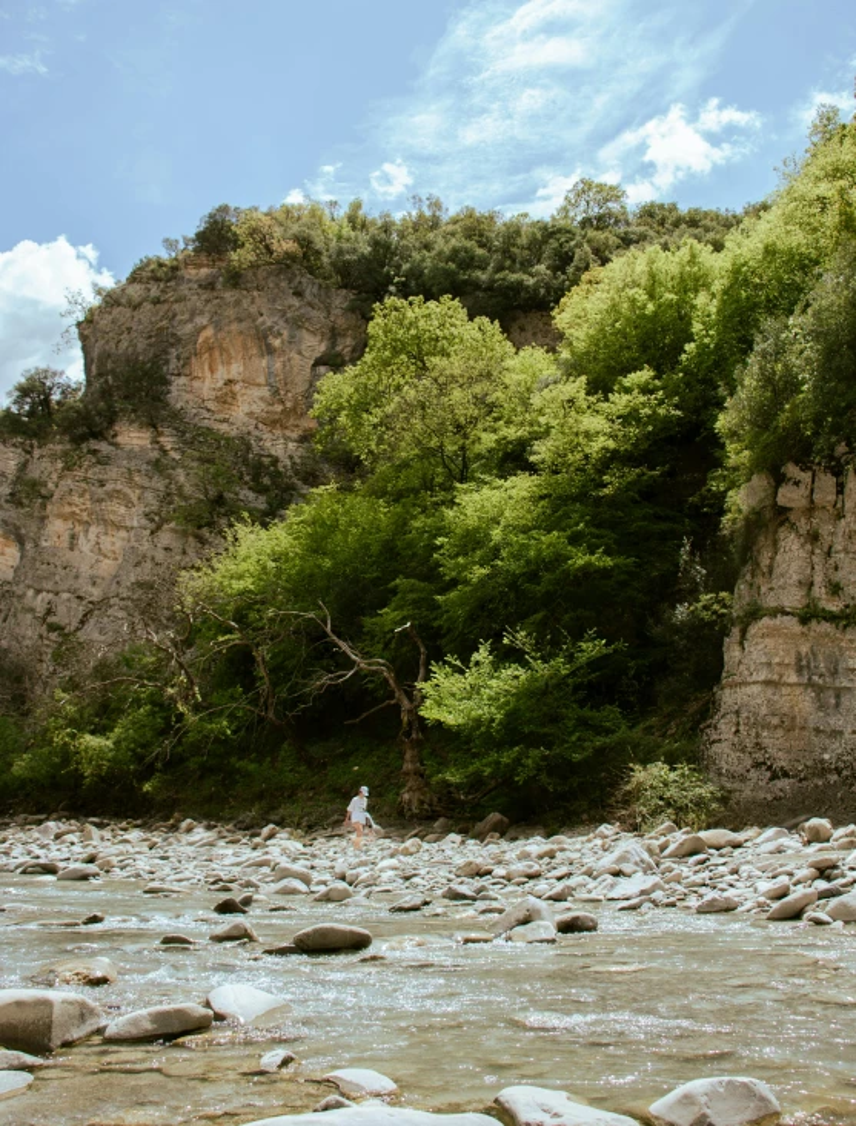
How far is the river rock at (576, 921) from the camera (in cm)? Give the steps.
Edge pixels: (554, 924), (598, 921)
True size ≈ 36.9 cm
Size in pixels = sqrt((598 - 554)^2 + (924 - 921)^2) = 44 px
Focal length ≈ 890 px
Depth = focal length * true size / size in pixels = 890 * 36.9 / 44 = 746.4 cm
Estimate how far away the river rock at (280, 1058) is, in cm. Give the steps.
Edge pixels: (259, 1065), (294, 1054)
True size ≈ 15.8 cm
Size in pixels = sqrt((294 - 259)^2 + (1065 - 1054)^2) = 37 px
Depth = focal length * true size / size in pixels = 890 * 15.8 / 37 = 380.1 cm
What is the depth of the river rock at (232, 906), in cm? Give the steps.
Edge pixels: (213, 908), (247, 907)
True size ≈ 36.4 cm
Size in pixels = sqrt((247 - 213)^2 + (908 - 907)^2) = 34 px
Depth = focal length * true size / size in pixels = 890 * 36.4 / 34 = 952.8 cm
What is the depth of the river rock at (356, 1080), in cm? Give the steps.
Edge pixels: (323, 1079), (396, 1083)
True size ≈ 28.6 cm
Size in pixels = sqrt((396 - 323)^2 + (1083 - 1079)^2) = 73 px
Depth = focal length * true size / size in pixels = 890 * 28.6 / 73 = 348.7 cm
